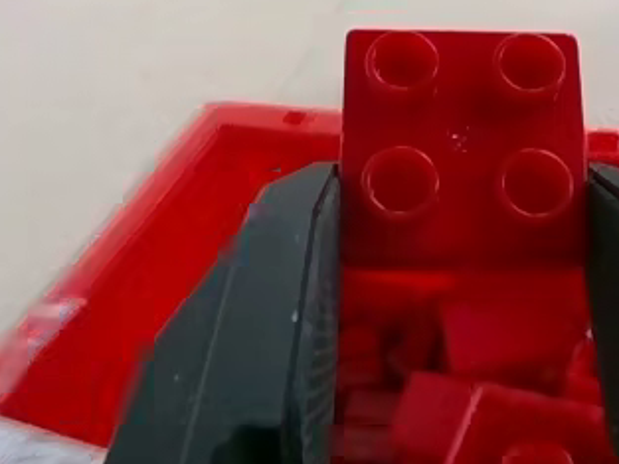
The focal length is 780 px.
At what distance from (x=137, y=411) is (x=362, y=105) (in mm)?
51

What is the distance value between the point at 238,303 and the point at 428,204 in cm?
3.4

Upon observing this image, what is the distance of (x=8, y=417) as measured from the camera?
8.03 inches

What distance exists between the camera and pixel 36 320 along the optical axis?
8.73 inches

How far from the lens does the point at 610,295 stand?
0.084 m

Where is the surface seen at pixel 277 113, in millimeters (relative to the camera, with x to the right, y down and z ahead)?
(-10, -38, 249)

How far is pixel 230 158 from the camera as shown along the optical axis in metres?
0.258

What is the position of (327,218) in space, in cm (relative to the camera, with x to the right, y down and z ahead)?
(0.2, -0.2, 8.7)

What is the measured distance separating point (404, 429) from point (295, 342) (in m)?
0.141

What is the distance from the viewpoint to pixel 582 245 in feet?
0.304

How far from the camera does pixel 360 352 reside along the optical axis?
23.1 centimetres

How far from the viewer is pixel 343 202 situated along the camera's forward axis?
0.324ft

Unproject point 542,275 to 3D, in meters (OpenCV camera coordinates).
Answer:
(0.028, 0.005, 0.093)

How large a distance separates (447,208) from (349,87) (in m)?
0.021

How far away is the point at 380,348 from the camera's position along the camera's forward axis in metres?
0.229

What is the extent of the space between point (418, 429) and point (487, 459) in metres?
0.026

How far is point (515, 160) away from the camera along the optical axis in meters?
0.095

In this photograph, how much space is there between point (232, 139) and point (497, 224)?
0.169 metres
